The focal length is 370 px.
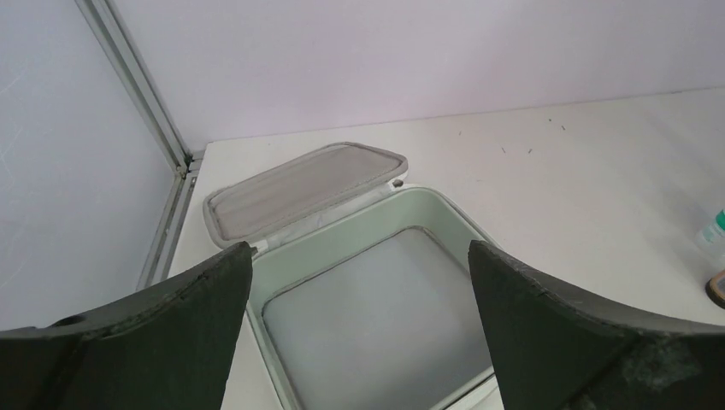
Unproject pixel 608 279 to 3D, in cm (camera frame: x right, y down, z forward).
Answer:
(29.1, 8.6, 43.8)

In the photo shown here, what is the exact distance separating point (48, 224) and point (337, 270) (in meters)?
0.310

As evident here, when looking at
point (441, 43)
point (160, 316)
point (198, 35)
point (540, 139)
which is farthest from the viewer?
point (540, 139)

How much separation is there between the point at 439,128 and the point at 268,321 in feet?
1.438

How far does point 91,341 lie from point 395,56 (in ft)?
1.966

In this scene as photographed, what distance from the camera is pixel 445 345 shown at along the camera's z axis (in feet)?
1.273

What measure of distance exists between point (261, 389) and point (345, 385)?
0.087 meters

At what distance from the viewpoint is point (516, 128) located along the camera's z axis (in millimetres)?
650

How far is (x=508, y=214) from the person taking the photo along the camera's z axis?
0.515 metres

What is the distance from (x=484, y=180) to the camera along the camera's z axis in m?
0.565

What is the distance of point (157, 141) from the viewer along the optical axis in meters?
0.614

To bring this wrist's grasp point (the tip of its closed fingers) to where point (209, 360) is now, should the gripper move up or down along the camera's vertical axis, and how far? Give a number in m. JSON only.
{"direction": "down", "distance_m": 0.028}

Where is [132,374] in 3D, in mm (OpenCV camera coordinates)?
(-46, 33, 73)

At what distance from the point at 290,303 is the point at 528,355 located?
0.374 m

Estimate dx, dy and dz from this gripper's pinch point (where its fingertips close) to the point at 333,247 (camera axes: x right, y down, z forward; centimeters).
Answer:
(-3.7, 3.0, 29.6)

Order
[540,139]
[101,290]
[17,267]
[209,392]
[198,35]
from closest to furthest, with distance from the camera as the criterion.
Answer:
1. [209,392]
2. [17,267]
3. [101,290]
4. [198,35]
5. [540,139]

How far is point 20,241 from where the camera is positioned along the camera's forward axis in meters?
0.339

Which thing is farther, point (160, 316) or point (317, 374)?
point (317, 374)

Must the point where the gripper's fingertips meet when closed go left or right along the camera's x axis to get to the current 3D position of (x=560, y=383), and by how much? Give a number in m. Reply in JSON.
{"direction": "right", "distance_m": 0.045}

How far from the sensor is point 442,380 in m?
0.364

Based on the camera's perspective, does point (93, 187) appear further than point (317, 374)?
Yes

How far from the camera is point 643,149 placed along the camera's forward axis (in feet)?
1.950

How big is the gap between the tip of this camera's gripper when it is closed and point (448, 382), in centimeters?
27.6

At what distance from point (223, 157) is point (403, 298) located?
40.8 centimetres

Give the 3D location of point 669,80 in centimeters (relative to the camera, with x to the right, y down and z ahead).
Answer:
(57.0, -23.9, 68.5)

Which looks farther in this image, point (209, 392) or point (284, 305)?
point (284, 305)

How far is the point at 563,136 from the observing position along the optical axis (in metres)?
0.628
